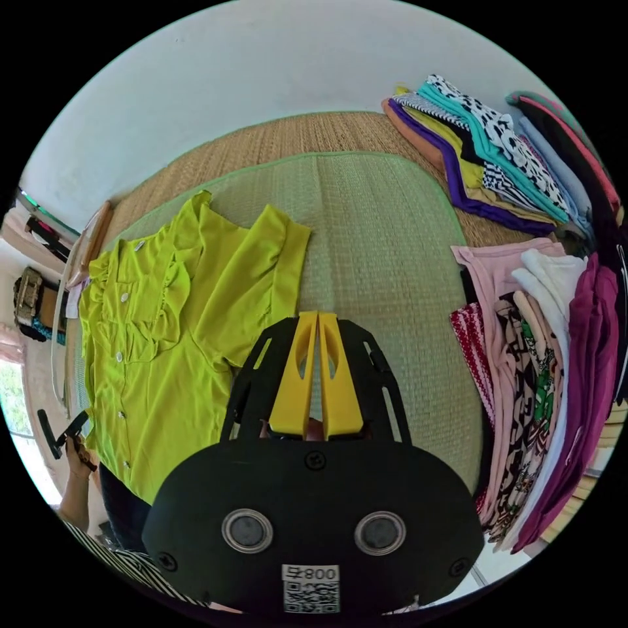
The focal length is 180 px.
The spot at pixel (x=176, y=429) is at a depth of 0.20 m.
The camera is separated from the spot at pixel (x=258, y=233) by 0.22 m.
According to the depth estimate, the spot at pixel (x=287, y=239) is 0.22 m from the camera.
